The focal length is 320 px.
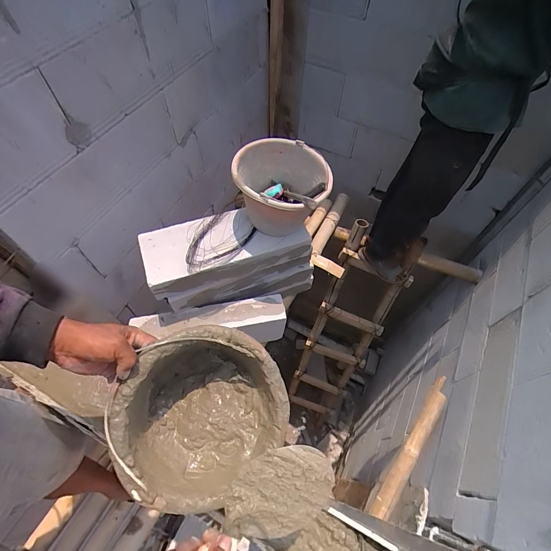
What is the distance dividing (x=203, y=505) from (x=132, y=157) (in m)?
1.017

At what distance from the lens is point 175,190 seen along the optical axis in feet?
4.266

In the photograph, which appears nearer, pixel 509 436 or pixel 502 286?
pixel 509 436

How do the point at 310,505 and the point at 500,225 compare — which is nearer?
the point at 310,505

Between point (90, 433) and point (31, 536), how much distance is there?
72.2 cm

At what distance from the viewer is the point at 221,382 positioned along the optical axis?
559mm

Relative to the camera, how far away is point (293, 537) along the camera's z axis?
0.599m

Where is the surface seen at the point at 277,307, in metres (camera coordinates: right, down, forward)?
(0.006, 0.115, 1.153)

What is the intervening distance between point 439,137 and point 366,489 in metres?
1.833

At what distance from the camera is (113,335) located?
41.4cm

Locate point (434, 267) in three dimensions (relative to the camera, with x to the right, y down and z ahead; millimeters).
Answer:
(782, -40, 1587)

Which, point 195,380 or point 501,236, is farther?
point 501,236

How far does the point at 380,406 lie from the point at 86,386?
7.078 ft

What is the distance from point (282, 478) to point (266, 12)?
6.076ft

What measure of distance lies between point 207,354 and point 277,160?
2.436 feet

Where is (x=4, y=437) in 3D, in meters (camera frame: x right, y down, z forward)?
(-0.430, 0.256, 0.511)

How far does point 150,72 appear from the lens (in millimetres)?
998

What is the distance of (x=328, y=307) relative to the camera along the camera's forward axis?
1987mm

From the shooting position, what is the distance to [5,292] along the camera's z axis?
386mm

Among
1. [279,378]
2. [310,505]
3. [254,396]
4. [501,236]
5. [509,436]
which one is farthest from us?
[501,236]

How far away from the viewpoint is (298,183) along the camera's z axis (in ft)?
3.640

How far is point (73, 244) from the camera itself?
3.179ft

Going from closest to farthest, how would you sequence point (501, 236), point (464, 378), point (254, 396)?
point (254, 396) < point (464, 378) < point (501, 236)
